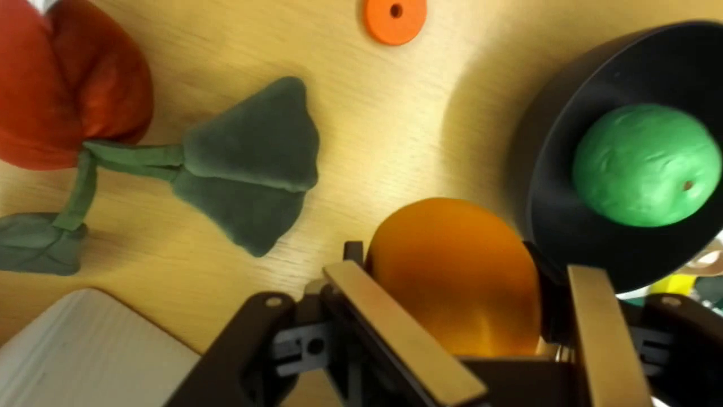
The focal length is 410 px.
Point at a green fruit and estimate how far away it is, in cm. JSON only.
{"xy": [649, 166], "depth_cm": 24.2}
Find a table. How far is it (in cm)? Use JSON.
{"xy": [361, 124], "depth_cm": 26.4}
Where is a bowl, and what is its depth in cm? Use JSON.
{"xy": [604, 249], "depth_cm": 31.4}
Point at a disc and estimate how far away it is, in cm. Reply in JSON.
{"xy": [395, 17], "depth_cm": 23.8}
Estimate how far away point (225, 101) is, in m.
0.241
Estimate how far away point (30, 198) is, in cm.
23.8
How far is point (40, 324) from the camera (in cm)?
23.0
